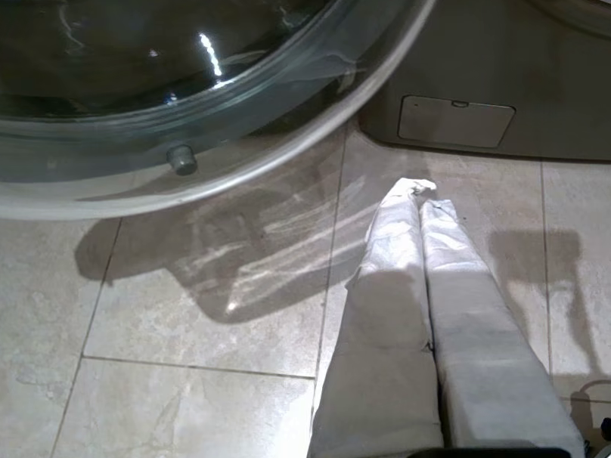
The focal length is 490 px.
The distance from the camera to the point at (537,110) is 0.666 metres.
Seen from the camera, the point at (510,140) lies at a depth of 0.740 metres.
Of the point at (331,227) and the point at (593,30), the camera is closer to the point at (593,30).
The point at (50,292) is at a depth of 0.786 metres.
Looking through the camera, the point at (240,277) is about 0.766 metres away.
From the look of it, the point at (298,345) is 0.716 metres from the camera.
